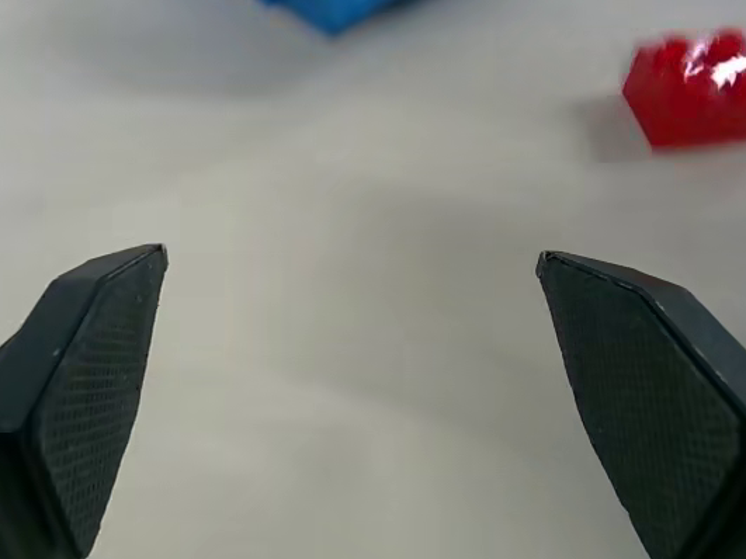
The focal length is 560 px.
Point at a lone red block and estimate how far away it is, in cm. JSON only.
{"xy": [696, 89], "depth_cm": 16.5}
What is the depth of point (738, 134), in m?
0.167
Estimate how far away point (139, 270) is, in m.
0.088
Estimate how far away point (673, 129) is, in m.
0.171
